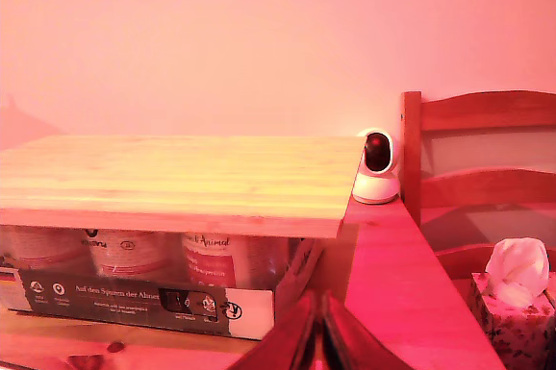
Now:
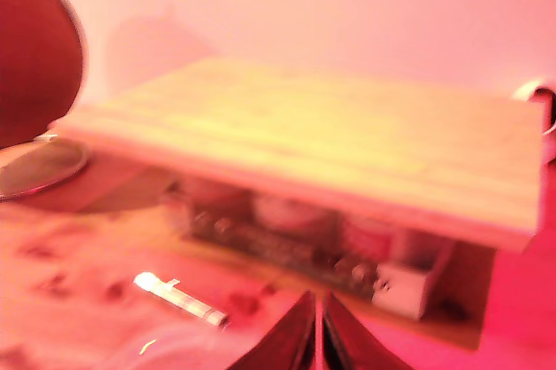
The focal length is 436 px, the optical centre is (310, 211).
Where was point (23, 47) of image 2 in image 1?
out of view
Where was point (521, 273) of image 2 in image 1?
[372, 285]
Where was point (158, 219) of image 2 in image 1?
out of view
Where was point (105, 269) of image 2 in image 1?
out of view
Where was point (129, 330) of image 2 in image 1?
out of view
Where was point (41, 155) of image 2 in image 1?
out of view
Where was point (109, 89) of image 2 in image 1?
out of view
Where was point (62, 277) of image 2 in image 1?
out of view
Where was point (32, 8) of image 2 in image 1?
out of view
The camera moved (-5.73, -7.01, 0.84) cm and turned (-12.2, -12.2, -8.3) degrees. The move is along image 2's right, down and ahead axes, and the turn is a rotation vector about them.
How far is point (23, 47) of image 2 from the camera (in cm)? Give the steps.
Same point in image 1: out of view, so can't triangulate
Depth by eye: about 56.0 cm
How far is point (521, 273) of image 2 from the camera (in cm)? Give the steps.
Same point in image 1: (372, 285)
Lens distortion: small
Without the rotation = (372, 285) rotated by (12.2, 12.2, 8.3) degrees = (464, 208)
Parallax in y = 208 - 273 = -65 px
Pixels from centre = 208 - 211 = -3 px
Depth = (focal length * move down - pixels from centre * move ahead) / parallax = (436 * (-7.01) - (-3) * 0.84) / (-65) = (-3056.36 - (-2.52)) / (-65) = -3053.84 / (-65) = 47.0 cm
